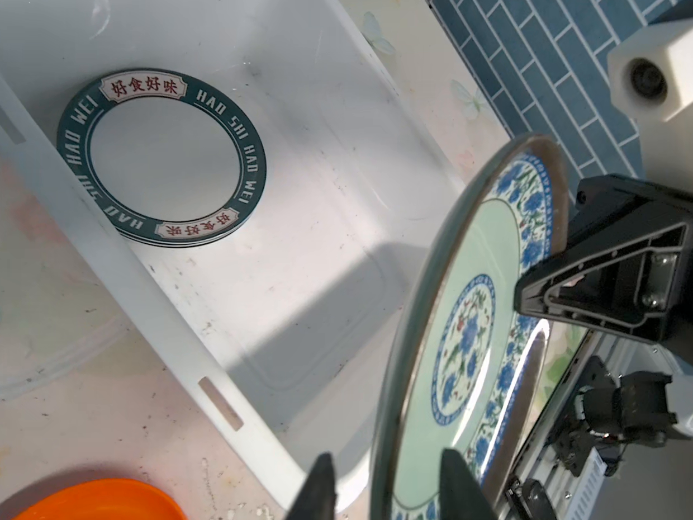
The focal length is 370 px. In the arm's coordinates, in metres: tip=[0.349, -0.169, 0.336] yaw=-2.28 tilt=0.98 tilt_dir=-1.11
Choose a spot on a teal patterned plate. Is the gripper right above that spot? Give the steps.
Teal patterned plate: pixel (465, 359)
Going straight down, the gripper lands at: (237, 442)
Gap right in the image ~ 0.052 m
Gap up in the image ~ 0.030 m
Image right, in the arm's axes = (cos(yaw), sin(yaw)) = (cos(-2.28), sin(-2.28)) = (-0.651, -0.759)
Image up, in the arm's axes = (-sin(yaw), cos(yaw)) = (0.759, -0.651)
Move = gap right * image right + gap up * image up = 0.052 * (-0.651, -0.759) + 0.030 * (0.759, -0.651) = (-0.011, -0.059) m
Goal = tip + move = (0.349, -0.169) + (-0.011, -0.059) = (0.338, -0.228) m
Distance to move = sqrt((-0.011)**2 + (-0.059)**2) = 0.060 m
Lined up (within 0.02 m)? 0.060 >= 0.02, so no
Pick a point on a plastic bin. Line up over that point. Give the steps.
Plastic bin: pixel (264, 312)
Going straight down, the gripper lands at: (237, 442)
Gap right in the image ~ 0.039 m
Gap up in the image ~ 0.111 m
Image right, in the arm's axes = (cos(yaw), sin(yaw)) = (cos(-2.28), sin(-2.28)) = (-0.651, -0.759)
Image up, in the arm's axes = (-sin(yaw), cos(yaw)) = (0.759, -0.651)
Move = gap right * image right + gap up * image up = 0.039 * (-0.651, -0.759) + 0.111 * (0.759, -0.651) = (0.059, -0.102) m
Goal = tip + move = (0.349, -0.169) + (0.059, -0.102) = (0.408, -0.271) m
Distance to move = sqrt(0.059**2 + (-0.102)**2) = 0.118 m
Lined up before moving (within 0.02 m)? 0.118 >= 0.02, so no
